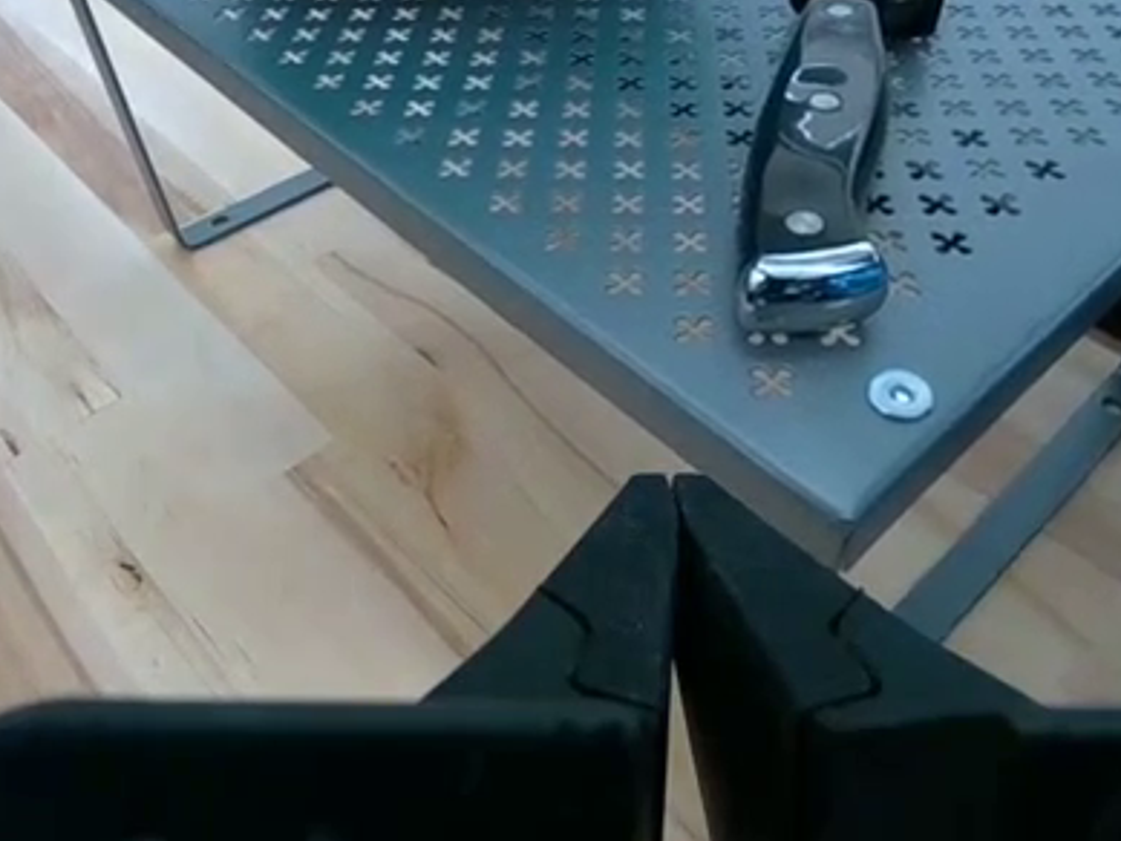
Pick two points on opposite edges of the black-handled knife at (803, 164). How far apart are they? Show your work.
True size: about 2.2 cm
Edges: (747, 164), (874, 164)
Apparent size = 874 - 747 = 127 px
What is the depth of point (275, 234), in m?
0.393
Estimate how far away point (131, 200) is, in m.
0.415
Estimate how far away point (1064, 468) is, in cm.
29.4
